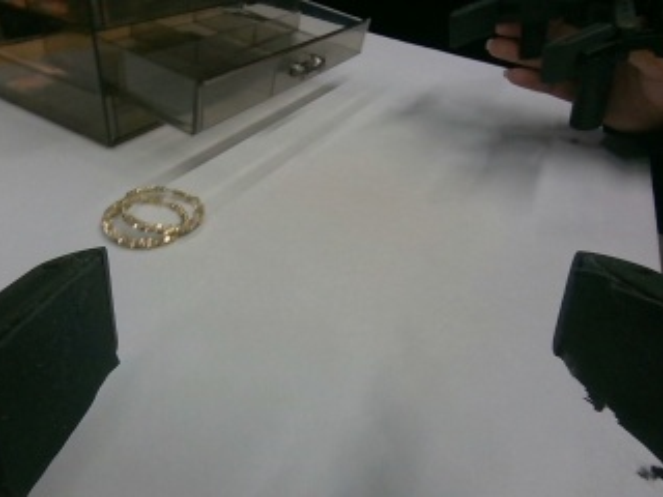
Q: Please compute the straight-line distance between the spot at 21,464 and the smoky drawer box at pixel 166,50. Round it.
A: About 28 cm apart.
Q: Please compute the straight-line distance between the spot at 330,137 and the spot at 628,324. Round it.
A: About 29 cm apart.
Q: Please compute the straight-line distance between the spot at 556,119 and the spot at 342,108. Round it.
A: About 21 cm apart.
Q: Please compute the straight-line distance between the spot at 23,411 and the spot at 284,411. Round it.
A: About 12 cm apart.
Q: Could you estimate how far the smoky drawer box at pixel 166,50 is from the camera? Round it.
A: It's roughly 29 cm from the lens.
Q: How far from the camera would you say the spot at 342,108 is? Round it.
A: Around 39 cm.
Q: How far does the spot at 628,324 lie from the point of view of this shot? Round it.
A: The camera is 7 cm from the spot at 628,324.
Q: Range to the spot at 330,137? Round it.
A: 34 cm or so.
